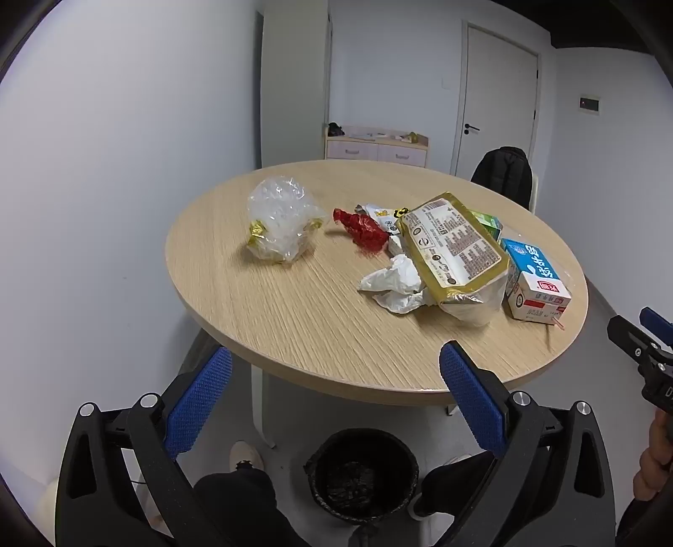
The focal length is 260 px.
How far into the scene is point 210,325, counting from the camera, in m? 0.211 m.
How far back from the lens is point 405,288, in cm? 22.6 cm.
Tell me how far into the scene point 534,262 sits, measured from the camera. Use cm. 23.7 cm.
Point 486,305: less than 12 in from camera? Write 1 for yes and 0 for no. 1
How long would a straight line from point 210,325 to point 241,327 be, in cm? 3.2 cm.
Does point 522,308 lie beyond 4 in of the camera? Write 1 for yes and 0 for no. 1
